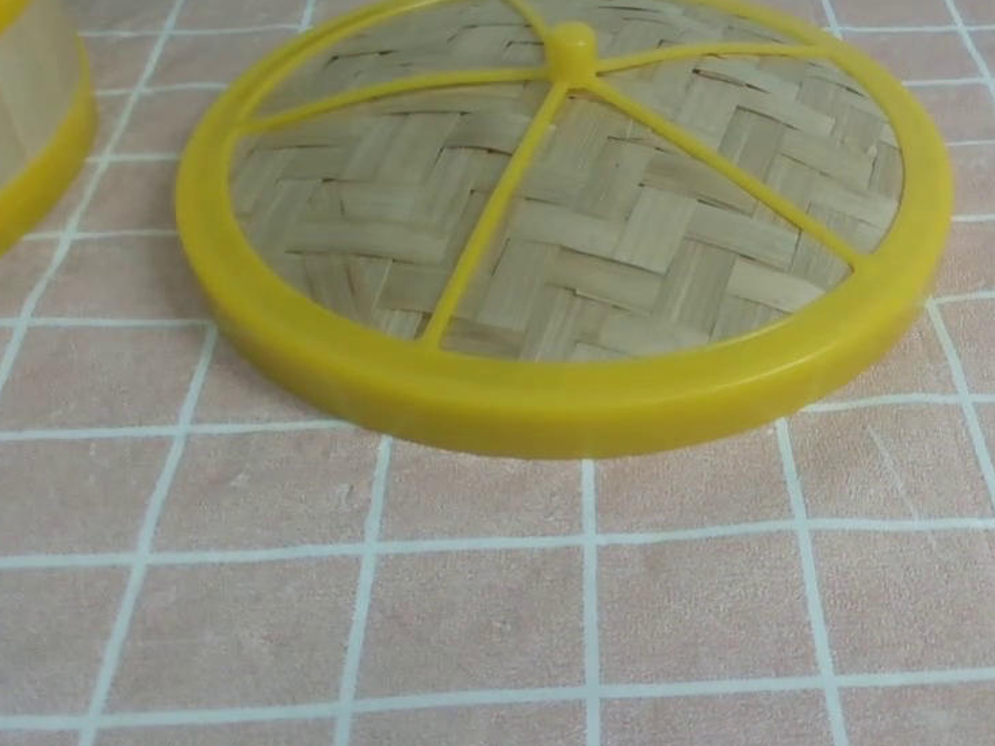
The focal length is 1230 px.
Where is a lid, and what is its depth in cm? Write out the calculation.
Location: (565, 194)
Edge pixels: (179, 216), (946, 216)
Size in pixels = 946 − 179 = 767 px
True size ≈ 20.9 cm
Distance from the camera = focal length × true size / size in pixels = 1230 × 20.9 / 767 = 33.5 cm
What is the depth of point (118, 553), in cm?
27.1
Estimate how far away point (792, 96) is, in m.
0.368
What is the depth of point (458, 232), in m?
0.315
